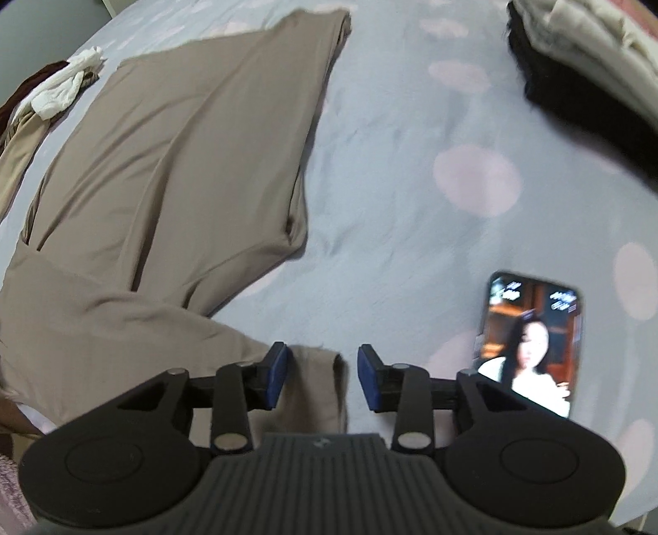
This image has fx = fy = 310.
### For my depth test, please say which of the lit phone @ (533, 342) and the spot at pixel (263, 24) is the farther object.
the spot at pixel (263, 24)

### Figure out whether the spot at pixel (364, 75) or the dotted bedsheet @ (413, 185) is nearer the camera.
the dotted bedsheet @ (413, 185)

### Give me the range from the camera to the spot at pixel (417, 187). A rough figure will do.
0.20 m

